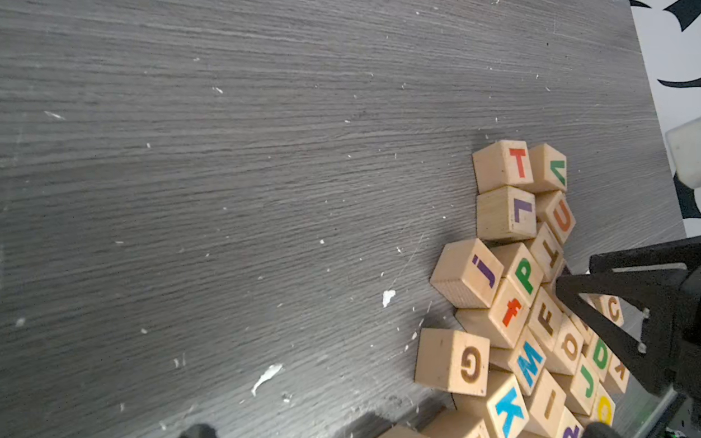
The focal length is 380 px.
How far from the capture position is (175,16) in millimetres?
185

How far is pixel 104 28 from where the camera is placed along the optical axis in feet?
0.557

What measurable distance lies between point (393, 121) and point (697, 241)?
0.190 metres

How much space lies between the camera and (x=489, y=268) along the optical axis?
0.732 feet

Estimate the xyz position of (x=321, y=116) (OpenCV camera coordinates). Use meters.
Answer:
(-0.015, -0.053, 0.216)

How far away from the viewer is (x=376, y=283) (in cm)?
21.4

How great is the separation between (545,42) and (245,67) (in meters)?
0.316

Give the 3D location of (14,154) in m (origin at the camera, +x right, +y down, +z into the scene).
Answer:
(-0.118, -0.021, 0.147)

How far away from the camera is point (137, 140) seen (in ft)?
0.550

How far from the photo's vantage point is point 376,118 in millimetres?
236

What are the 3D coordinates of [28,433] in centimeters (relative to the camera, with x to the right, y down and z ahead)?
(-10.6, 6.7, 13.4)

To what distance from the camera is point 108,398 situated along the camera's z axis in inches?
5.72

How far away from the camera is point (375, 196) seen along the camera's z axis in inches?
8.84

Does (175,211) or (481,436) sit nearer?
(175,211)

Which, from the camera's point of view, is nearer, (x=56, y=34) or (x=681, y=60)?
(x=56, y=34)

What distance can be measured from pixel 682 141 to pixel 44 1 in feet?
0.915

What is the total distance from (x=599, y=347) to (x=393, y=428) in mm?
184

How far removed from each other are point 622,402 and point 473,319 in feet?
0.754

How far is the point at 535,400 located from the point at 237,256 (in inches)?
7.68

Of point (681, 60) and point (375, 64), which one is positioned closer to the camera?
point (375, 64)

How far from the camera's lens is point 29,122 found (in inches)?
5.95

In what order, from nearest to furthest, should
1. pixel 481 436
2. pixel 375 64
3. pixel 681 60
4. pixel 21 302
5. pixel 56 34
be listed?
pixel 21 302
pixel 56 34
pixel 481 436
pixel 375 64
pixel 681 60

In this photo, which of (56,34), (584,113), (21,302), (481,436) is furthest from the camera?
(584,113)
